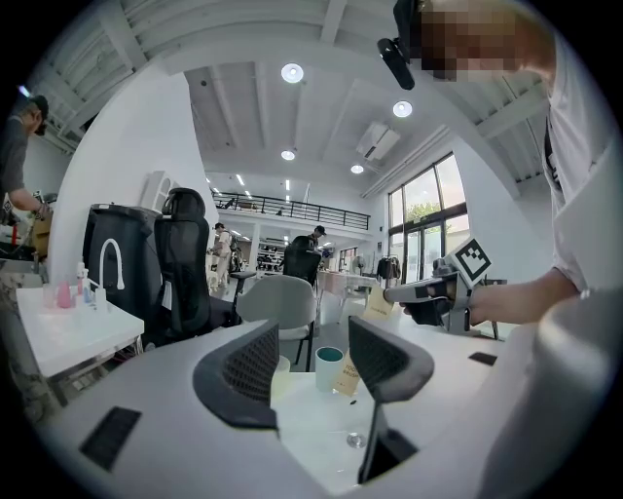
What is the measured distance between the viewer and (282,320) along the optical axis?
0.639 m

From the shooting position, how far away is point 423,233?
12.910 feet

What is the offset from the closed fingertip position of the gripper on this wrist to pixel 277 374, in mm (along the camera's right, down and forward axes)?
(-97, 288, 209)

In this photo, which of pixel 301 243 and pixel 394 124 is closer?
pixel 301 243

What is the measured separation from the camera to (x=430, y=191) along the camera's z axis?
3699 millimetres

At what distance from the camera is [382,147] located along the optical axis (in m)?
3.986

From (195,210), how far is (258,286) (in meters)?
0.517

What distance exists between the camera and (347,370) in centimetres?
21.6

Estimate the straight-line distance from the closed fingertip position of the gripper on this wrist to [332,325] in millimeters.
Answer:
2233

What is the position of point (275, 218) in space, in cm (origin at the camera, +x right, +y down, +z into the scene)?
(-133.5, -111.2, 548.5)

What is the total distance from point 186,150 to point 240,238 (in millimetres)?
4647

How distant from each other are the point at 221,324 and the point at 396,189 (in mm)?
6577

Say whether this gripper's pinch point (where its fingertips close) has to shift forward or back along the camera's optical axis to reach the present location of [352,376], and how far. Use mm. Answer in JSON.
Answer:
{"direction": "forward", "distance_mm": 99}

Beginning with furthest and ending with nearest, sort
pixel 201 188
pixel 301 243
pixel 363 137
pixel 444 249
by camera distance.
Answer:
pixel 363 137 → pixel 444 249 → pixel 201 188 → pixel 301 243

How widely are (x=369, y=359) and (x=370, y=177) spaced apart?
7.207 metres

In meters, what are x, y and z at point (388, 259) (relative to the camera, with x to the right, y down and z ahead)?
(2.684, 0.409, 4.725)

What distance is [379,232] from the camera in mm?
5672

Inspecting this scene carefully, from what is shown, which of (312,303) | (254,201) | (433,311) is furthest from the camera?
(254,201)

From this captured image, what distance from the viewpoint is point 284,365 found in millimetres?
339

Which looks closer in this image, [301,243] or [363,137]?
[301,243]

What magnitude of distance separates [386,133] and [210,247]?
603.4cm

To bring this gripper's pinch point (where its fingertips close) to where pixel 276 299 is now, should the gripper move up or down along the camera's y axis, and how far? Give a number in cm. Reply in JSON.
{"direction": "down", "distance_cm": 17.7}

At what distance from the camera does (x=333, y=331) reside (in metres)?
1.784

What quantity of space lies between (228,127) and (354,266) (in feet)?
23.572

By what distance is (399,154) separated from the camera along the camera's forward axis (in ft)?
13.807

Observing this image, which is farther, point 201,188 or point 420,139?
point 420,139

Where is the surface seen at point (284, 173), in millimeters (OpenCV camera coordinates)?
(-1058, -2990, 5546)
